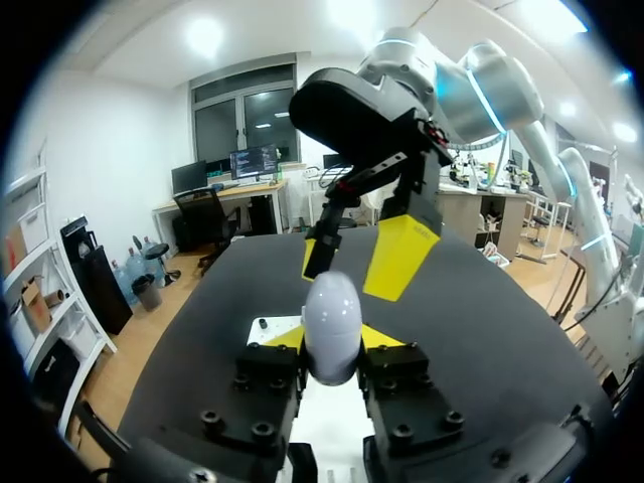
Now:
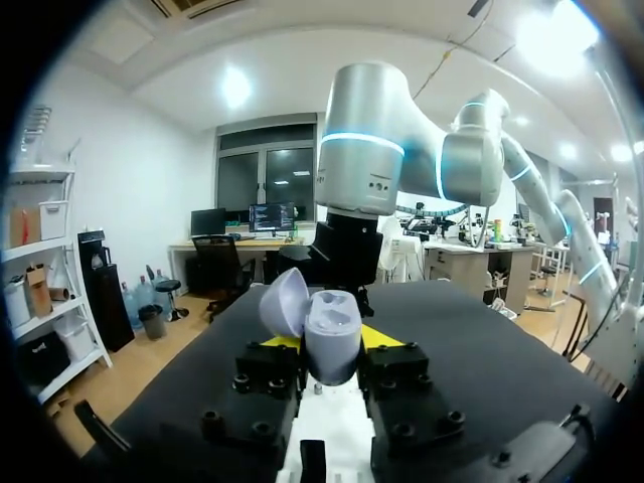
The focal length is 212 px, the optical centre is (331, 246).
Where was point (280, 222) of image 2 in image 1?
[263, 166]
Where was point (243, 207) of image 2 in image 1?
[223, 156]
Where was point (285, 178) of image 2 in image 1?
[266, 121]
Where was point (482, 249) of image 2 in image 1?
[475, 190]
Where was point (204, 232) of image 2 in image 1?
[187, 188]
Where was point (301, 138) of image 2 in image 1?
[280, 79]
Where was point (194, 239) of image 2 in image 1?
[177, 198]
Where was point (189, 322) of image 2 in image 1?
[182, 283]
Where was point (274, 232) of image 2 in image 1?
[257, 177]
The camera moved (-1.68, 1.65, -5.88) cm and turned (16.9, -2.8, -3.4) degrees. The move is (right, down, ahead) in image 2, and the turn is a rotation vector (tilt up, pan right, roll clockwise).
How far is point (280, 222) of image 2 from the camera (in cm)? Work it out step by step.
Match in image 1: (263, 166)
Lens distortion: too large to triangulate
Estimated depth ~ 242.3 cm
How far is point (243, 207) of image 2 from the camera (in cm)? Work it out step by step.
Match in image 1: (223, 156)
Lens distortion: too large to triangulate
Estimated depth ~ 299.6 cm
